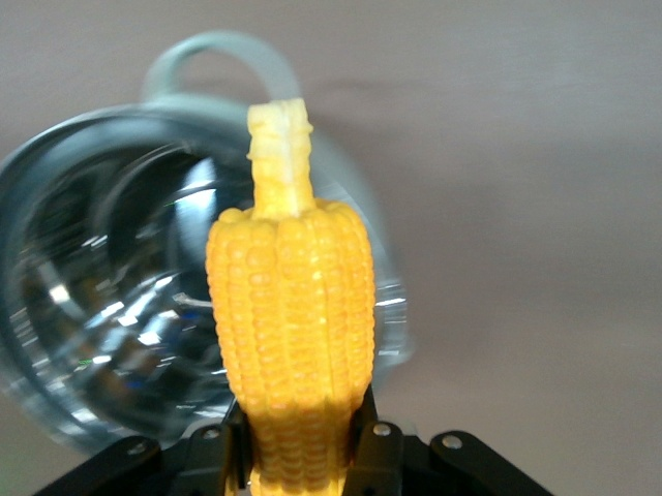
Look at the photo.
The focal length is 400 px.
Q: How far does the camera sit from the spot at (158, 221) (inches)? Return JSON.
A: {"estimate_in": 12.0}
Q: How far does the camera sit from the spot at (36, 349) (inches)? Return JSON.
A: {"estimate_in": 10.0}
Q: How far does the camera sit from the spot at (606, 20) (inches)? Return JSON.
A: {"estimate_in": 10.8}
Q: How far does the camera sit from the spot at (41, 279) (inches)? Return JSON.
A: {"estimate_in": 10.2}
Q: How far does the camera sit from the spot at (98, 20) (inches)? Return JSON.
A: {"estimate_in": 11.6}
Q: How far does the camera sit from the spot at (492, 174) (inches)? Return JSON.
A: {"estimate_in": 12.4}
